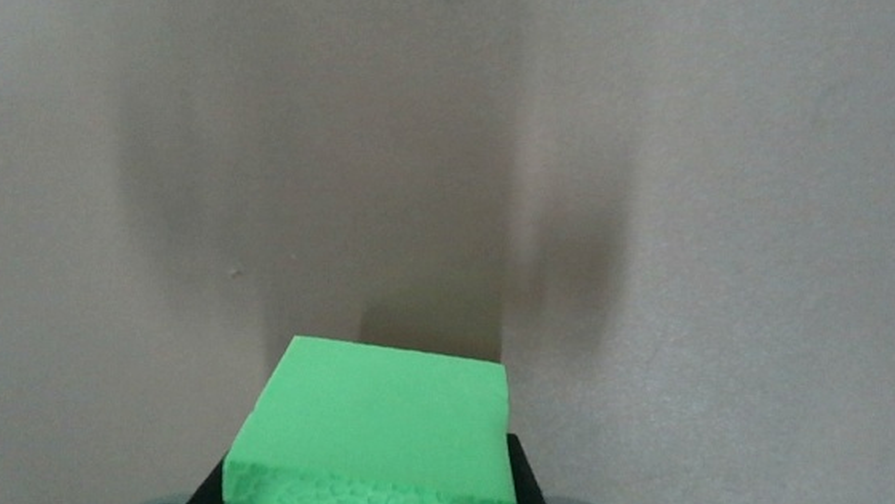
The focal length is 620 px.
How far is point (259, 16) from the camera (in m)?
0.171
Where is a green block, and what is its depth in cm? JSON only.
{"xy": [371, 496], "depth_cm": 11.9}
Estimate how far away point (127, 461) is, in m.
0.212
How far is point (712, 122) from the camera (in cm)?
15.5
